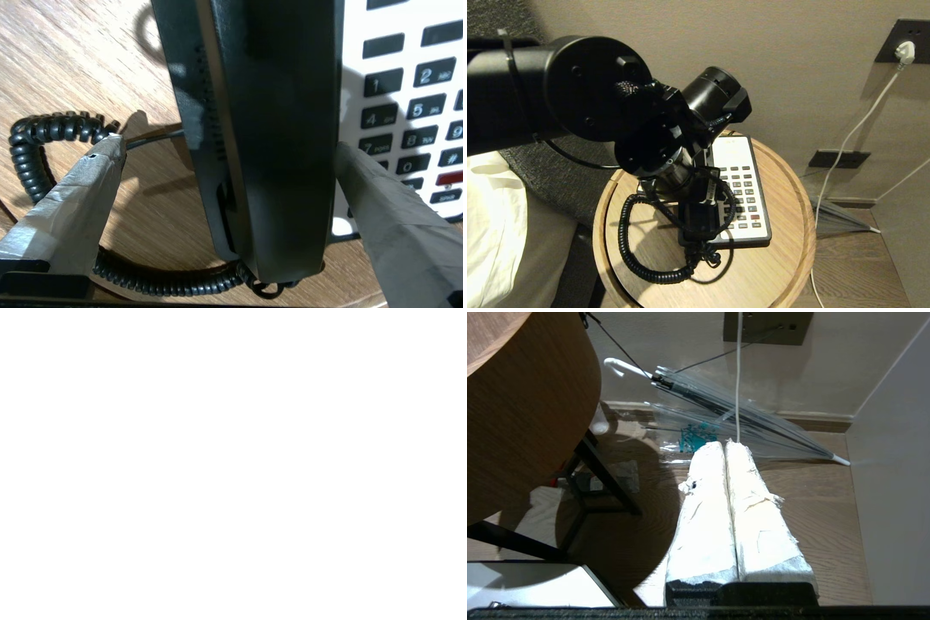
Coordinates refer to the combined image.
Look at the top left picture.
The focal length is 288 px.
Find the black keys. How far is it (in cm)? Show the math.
Pixel: (425, 114)
Edge pixels: (408, 110), (444, 103)
Size in pixels = sqrt((444 - 408)**2 + (110 - 103)**2) = 37 px
Physical size ~ 1.6 cm
Depth = focal length * physical size / size in pixels = 288 * 1.6 / 37 = 12.5 cm
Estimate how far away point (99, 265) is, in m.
0.211
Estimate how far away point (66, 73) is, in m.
0.165
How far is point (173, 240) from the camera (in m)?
0.214
